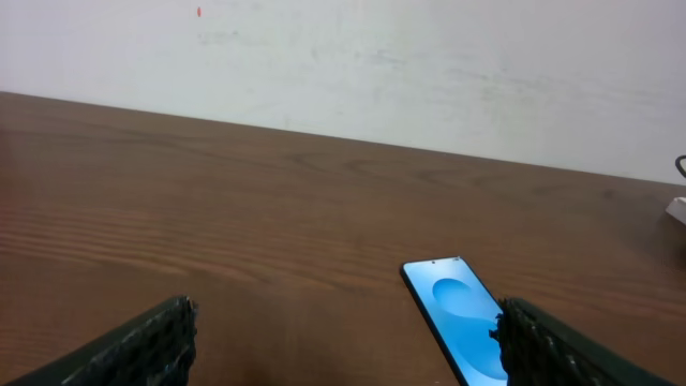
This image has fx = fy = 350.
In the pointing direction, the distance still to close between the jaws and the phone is 6.7 inches.
